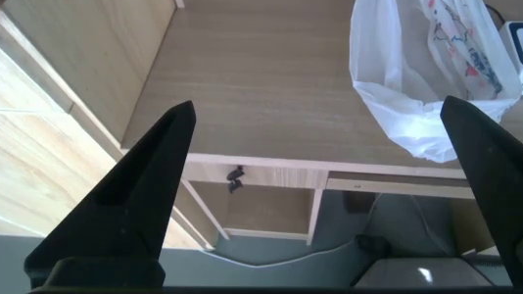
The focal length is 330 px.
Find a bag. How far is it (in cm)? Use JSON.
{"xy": [429, 49], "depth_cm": 53.1}
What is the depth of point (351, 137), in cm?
47.6
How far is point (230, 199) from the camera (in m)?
1.01
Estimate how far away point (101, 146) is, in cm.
43.7
